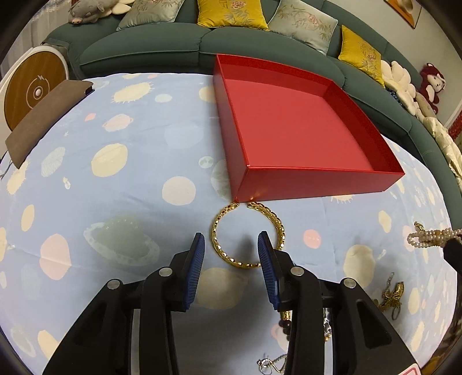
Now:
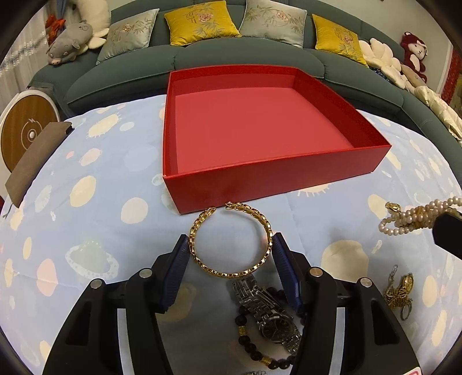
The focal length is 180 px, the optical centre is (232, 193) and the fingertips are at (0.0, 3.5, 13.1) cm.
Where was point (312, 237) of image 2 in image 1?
[339, 238]
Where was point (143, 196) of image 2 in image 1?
[189, 176]
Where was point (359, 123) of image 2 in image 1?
[381, 146]
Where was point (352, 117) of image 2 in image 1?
[375, 139]
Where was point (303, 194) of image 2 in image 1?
[335, 200]
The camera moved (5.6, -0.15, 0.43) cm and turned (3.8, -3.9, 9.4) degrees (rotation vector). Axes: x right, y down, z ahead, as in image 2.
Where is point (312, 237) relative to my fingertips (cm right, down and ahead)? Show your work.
Match in image 1: (339, 238)
Lens distortion: too large to triangulate
Estimated depth ≈ 13.7 cm
Right of the camera ≈ 6.8 cm
Down from the camera ≈ 3.7 cm
Offset = (right, down, depth) - fingertips = (6.8, 3.7, 13.7) - (0.0, 3.5, 13.1) = (6.8, 0.2, 0.6) cm
Between the fingers? no
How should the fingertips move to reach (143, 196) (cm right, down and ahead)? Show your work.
Match in image 1: (189, 176)
Lens distortion: too large to triangulate
Estimated depth ≈ 15.6 cm
Right of the camera ≈ -8.4 cm
Down from the camera ≈ 0.3 cm
Offset = (right, down, depth) - fingertips = (-8.4, 0.3, 15.6) - (0.0, 3.5, 13.1) = (-8.4, -3.2, 2.5) cm
Between the fingers? no
